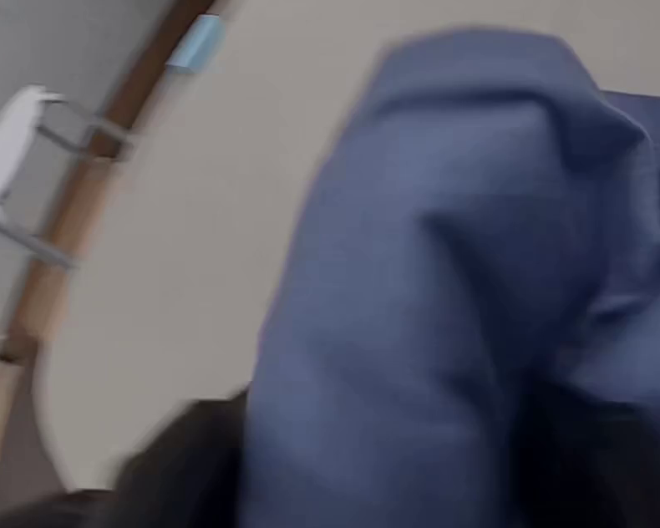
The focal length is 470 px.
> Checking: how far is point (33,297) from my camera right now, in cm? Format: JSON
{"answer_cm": 143.5}
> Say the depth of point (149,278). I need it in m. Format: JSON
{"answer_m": 0.251}
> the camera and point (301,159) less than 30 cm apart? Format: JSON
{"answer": true}
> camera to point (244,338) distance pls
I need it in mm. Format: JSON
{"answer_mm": 199}
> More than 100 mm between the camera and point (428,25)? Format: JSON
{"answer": true}
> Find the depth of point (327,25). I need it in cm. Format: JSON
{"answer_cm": 24.4}
